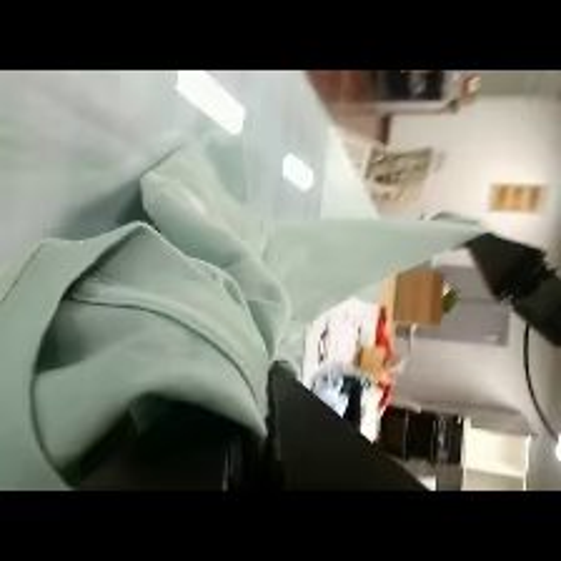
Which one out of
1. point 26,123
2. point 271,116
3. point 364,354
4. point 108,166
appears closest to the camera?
point 26,123

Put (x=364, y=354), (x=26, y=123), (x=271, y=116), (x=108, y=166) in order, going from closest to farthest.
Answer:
1. (x=26, y=123)
2. (x=108, y=166)
3. (x=271, y=116)
4. (x=364, y=354)

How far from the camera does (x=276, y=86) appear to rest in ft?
2.095

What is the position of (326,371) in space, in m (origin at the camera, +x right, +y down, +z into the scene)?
(0.132, 0.165, 1.213)

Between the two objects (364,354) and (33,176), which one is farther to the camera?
(364,354)

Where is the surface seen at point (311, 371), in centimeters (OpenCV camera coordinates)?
(8.9, 14.4, 105.9)

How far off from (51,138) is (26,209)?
0.040m

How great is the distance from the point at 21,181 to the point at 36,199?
0.013 meters

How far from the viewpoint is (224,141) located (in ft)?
1.715

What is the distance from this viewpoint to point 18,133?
0.286 meters

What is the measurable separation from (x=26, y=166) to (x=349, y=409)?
105.5cm

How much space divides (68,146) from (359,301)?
141.4 cm

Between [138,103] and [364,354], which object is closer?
[138,103]

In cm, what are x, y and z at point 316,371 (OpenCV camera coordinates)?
(10.2, 15.1, 111.1)

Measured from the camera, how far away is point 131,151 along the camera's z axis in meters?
0.382

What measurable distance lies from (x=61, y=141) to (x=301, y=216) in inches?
20.33

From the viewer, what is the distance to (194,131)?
46.2cm

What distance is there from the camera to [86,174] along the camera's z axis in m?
0.339

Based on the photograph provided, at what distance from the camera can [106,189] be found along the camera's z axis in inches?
14.13

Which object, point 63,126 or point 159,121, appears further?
point 159,121

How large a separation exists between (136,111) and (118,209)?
64 mm

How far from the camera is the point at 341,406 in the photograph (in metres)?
1.188

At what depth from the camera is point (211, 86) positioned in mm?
484
